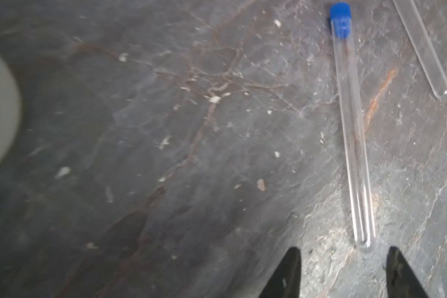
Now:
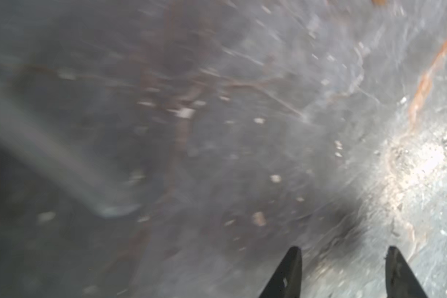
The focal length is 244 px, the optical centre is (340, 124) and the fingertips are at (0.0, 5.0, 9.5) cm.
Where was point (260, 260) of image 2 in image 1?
[258, 220]
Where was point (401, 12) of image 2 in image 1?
[360, 61]
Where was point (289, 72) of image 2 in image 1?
[292, 84]
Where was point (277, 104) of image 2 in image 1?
[283, 103]
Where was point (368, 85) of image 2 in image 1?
[341, 99]
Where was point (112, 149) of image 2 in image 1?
[148, 118]
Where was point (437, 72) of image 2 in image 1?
[380, 98]
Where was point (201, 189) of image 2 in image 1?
[217, 157]
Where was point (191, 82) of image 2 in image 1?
[223, 79]
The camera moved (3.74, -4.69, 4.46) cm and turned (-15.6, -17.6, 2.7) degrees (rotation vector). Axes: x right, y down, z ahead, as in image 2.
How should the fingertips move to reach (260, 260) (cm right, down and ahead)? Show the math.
Same point in image 1: (258, 220)
Lens distortion: small
Corrected for the turn = (258, 220) rotated by (15.6, 17.6, -2.7) degrees = (341, 148)
Shift in y = 148 - 260 = -112 px
Pixels from centre = 148 - 124 = 24 px
Depth = (focal length * move down - pixels from centre * move ahead) / shift = (244 * (-4.69) - 24 * 4.46) / (-112) = (-1144.36 - 107.04) / (-112) = -1251.4 / (-112) = 11.2 cm
Right of the camera: about -3.7 cm
Down from the camera: about 5.9 cm
Offset = (right, down, depth) - fingertips = (-3.7, 5.9, 11.2) - (0.0, 5.0, 9.5) = (-3.7, 0.9, 1.7) cm
Would closing now pinch that exact spot? maybe
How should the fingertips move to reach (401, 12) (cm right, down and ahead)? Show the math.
Same point in image 1: (360, 61)
Lens distortion: small
Corrected for the turn = (360, 61) rotated by (15.6, 17.6, -2.7) degrees = (443, -30)
Shift in x = 443 - 401 = 42 px
Pixels from centre = 443 - 340 = 103 px
Depth = (focal length * move right - pixels from centre * move ahead) / shift = (244 * 3.74 - 103 * 4.46) / 42 = (912.56 - 459.38) / 42 = 453.18 / 42 = 10.8 cm
Right of the camera: about 2.7 cm
Down from the camera: about -4.6 cm
Offset = (right, down, depth) - fingertips = (2.7, -4.6, 10.8) - (0.0, 5.0, 9.5) = (2.7, -9.6, 1.3) cm
Would closing now pinch that exact spot? no
